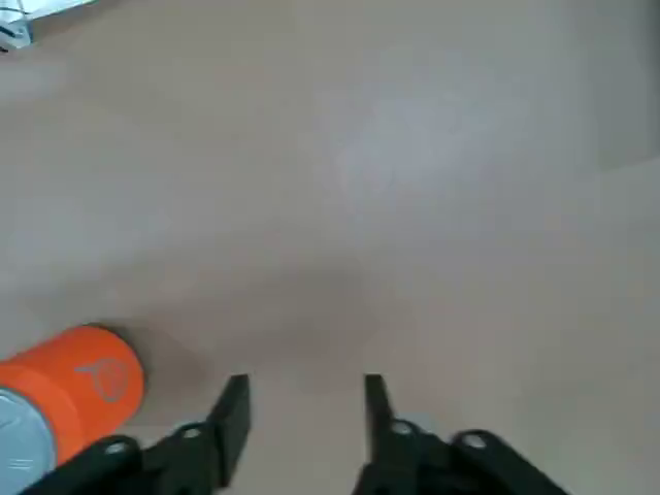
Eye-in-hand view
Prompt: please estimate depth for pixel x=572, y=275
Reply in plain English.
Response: Somewhere near 0.631 metres.

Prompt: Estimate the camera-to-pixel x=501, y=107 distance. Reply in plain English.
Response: The depth is 0.606 metres.

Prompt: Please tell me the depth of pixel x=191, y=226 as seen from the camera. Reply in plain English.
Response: About 0.645 metres.

